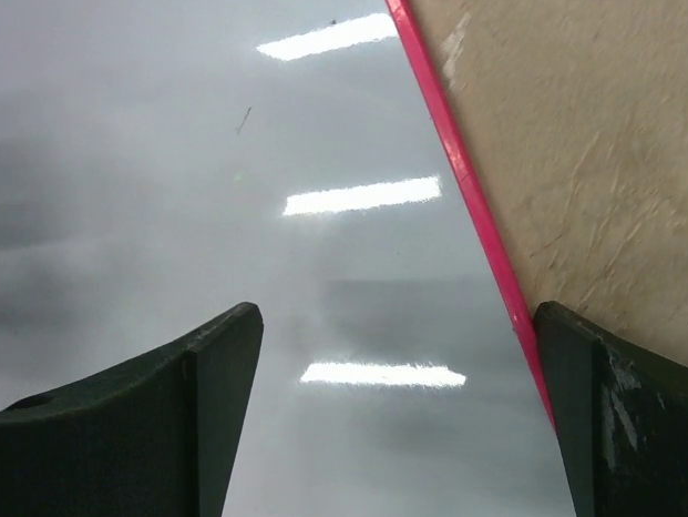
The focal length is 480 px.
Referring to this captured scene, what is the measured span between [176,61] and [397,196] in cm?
10.2

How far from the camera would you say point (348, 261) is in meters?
0.169

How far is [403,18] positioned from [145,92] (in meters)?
0.109

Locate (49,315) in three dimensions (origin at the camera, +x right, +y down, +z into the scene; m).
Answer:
(-0.141, 0.028, 0.248)

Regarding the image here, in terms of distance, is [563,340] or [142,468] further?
[563,340]

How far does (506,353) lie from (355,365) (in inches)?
2.16

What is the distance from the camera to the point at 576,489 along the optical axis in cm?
10.9

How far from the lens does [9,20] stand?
8.93 inches

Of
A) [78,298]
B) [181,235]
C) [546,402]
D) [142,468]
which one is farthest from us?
[78,298]

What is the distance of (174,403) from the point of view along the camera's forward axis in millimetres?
95

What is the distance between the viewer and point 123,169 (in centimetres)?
21.0

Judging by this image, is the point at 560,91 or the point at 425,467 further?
the point at 425,467

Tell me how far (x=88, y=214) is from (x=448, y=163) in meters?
0.163

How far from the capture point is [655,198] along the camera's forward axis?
124 mm

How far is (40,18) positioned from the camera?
8.58 inches

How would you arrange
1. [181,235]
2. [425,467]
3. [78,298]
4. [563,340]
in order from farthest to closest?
[78,298] > [181,235] > [425,467] > [563,340]

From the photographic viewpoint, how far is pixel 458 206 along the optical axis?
14.8 cm

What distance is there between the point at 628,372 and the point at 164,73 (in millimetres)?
187

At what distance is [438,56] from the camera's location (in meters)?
0.145

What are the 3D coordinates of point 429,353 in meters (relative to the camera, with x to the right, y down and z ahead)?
(0.029, 0.032, 0.160)

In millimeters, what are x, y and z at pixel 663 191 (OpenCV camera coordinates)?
(88, -19, 123)

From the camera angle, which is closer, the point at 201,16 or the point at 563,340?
the point at 563,340

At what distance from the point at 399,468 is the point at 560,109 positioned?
5.22 inches
